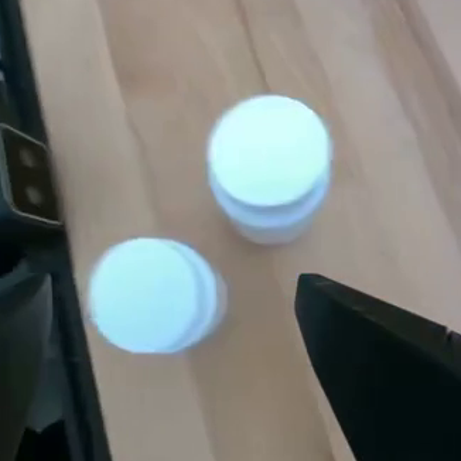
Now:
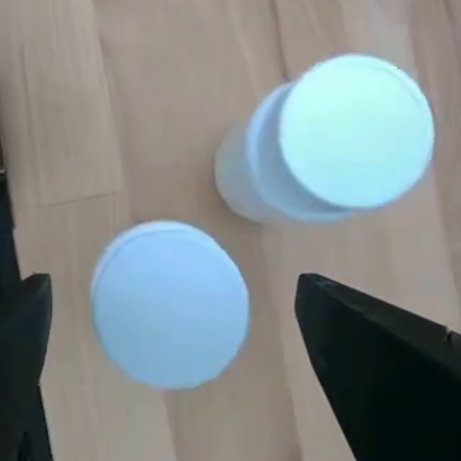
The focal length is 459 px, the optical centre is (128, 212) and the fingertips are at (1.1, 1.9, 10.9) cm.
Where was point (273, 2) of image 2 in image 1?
[262, 74]
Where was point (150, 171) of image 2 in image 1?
[174, 214]
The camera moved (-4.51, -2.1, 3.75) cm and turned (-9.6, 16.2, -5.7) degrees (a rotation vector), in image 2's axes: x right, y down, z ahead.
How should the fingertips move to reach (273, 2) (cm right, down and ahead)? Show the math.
Match in image 1: (262, 74)
Lens distortion: small
Corrected for the turn = (262, 74) rotated by (9.6, -16.2, 5.7) degrees = (150, 1)
Disparity in x = 150 - 273 = -123 px
Pixels from centre = 150 - 128 = 22 px
Depth = (focal length × move right - pixels from centre × move ahead) / disparity = (459 × (-4.51) - 22 × 3.75) / (-123) = (-2070.09 - 82.5) / (-123) = -2152.59 / (-123) = 17.5 cm
Right of the camera = (x - centre x) × depth / focal length = (273 - 128) × 17.5 / 459 = 5.5 cm
Down from the camera = (y - centre y) × depth / focal length = (2 - 212) × 17.5 / 459 = -8.0 cm
Offset = (right, down, depth) - fingertips = (5.5, -8.0, 17.5) - (1.1, 1.9, 10.9) = (4.4, -9.9, 6.6) cm
Would the fingertips close on that exact spot? no
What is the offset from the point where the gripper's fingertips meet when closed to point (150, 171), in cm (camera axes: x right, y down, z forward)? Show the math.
Match in image 1: (174, 214)
Lens distortion: small
Corrected for the turn = (174, 214) rotated by (9.6, -16.2, 5.7) degrees = (46, 134)
Disparity in x = 46 - 150 = -104 px
Pixels from centre = 46 - 128 = -82 px
Depth = (focal length × move right - pixels from centre × move ahead) / disparity = (459 × (-4.51) - (-82) × 3.75) / (-104) = (-2070.09 - (-307.5)) / (-104) = -1762.59 / (-104) = 16.9 cm
Right of the camera = (x - centre x) × depth / focal length = (150 - 128) × 16.9 / 459 = 0.8 cm
Down from the camera = (y - centre y) × depth / focal length = (171 - 212) × 16.9 / 459 = -1.5 cm
Offset = (right, down, depth) - fingertips = (0.8, -1.5, 16.9) - (1.1, 1.9, 10.9) = (-0.3, -3.4, 6.0) cm
Would the fingertips close on that exact spot? no
